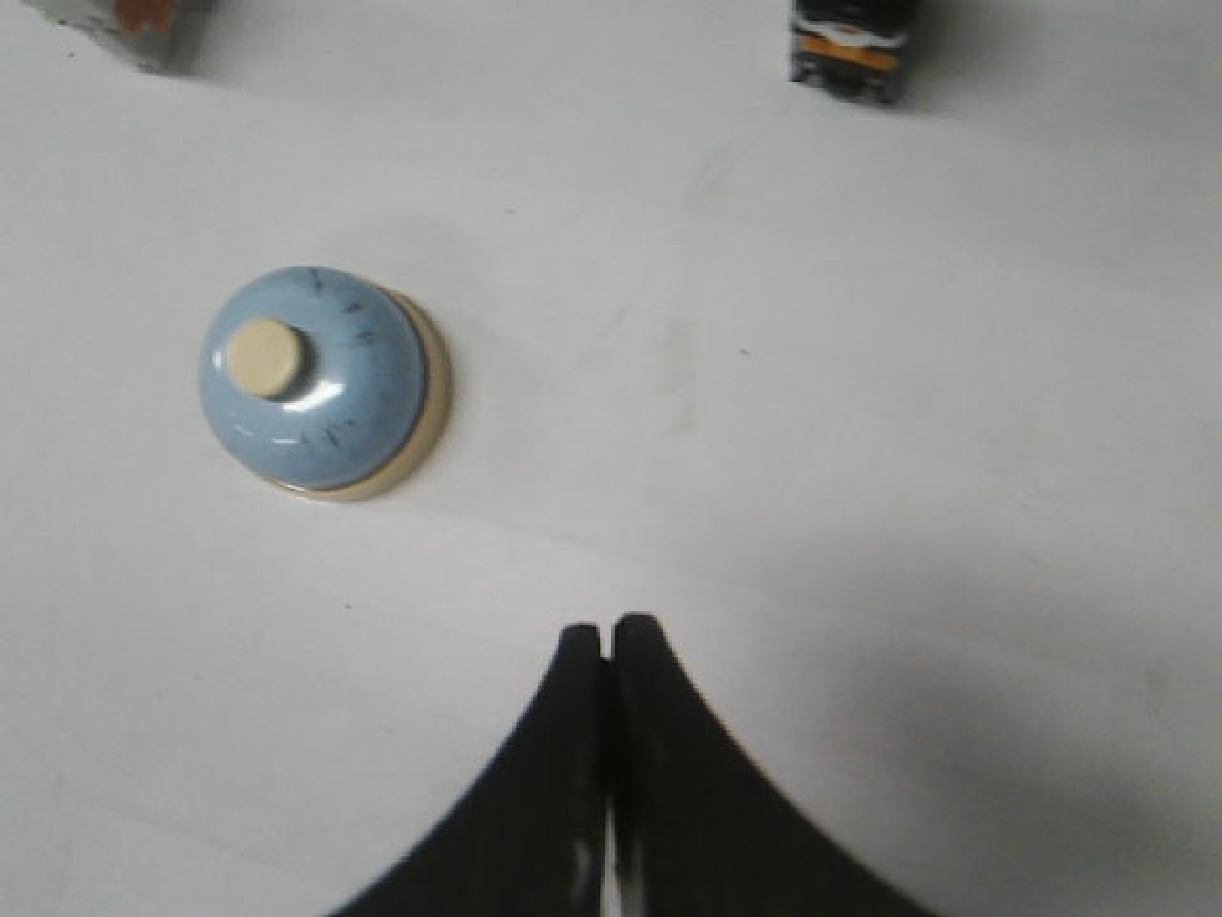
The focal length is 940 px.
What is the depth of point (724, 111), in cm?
27.2
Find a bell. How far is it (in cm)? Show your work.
Position in the image: (314, 377)
Edges: (204, 338), (443, 430)
Apparent size = √((443 − 204)² + (430 − 338)²) = 256 px
Physical size ≈ 6.6 cm
Depth = focal length × physical size / apparent size = 940 × 6.6 / 256 = 24.2 cm
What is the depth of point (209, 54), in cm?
29.7
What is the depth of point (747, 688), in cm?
24.6
